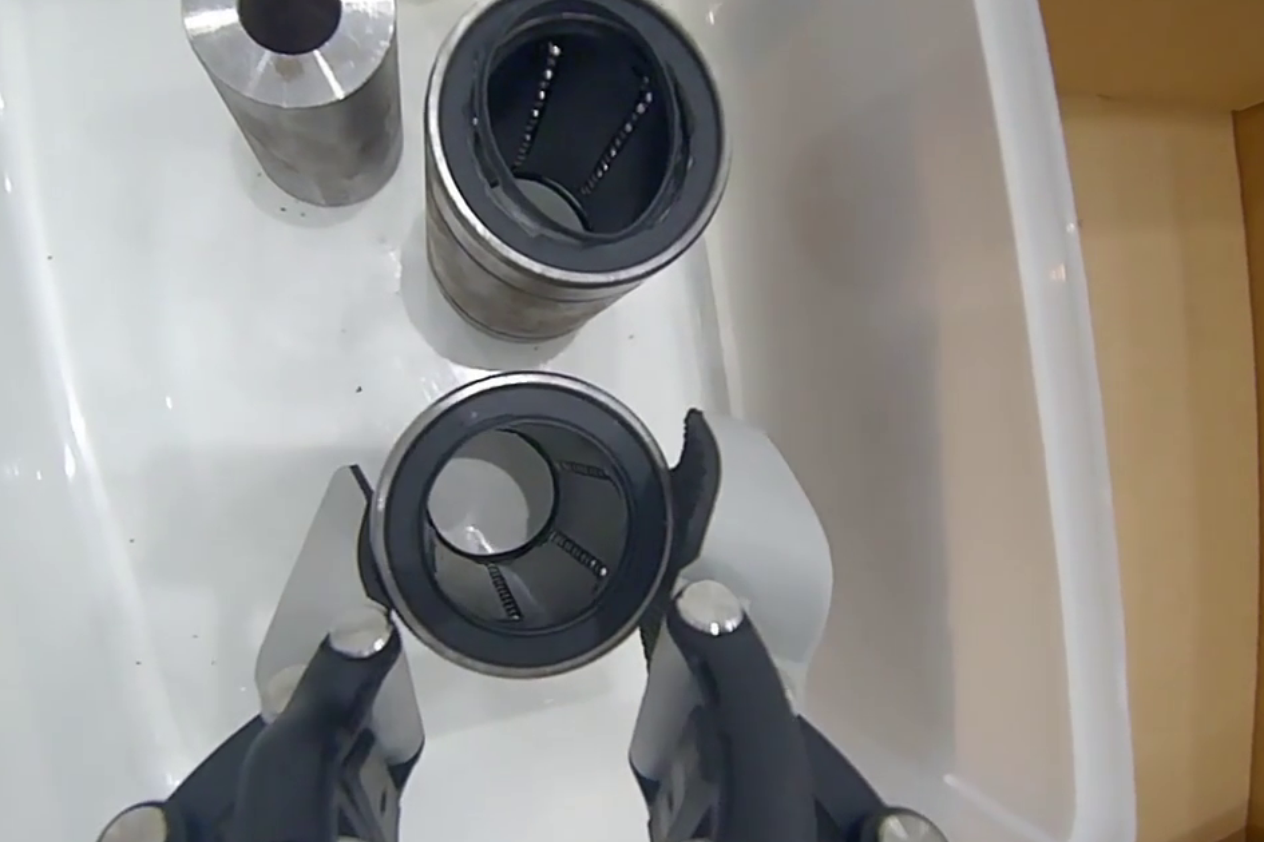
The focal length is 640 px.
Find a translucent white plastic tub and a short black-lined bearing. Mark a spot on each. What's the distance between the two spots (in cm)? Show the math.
Translucent white plastic tub: pixel (48, 377), depth ≈ 15.6 cm
Short black-lined bearing: pixel (578, 151), depth ≈ 14.3 cm
Gap in the image plane ≈ 14.1 cm
Depth gap = 15.6 - 14.3 = 1.3 cm
Total distance = √(gap in the image plane² + depth gap²) = √(14.1² + 1.3²) = 14.2 cm
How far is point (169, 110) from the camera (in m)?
0.16
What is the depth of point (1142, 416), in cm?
21.2
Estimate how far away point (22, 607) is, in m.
0.16
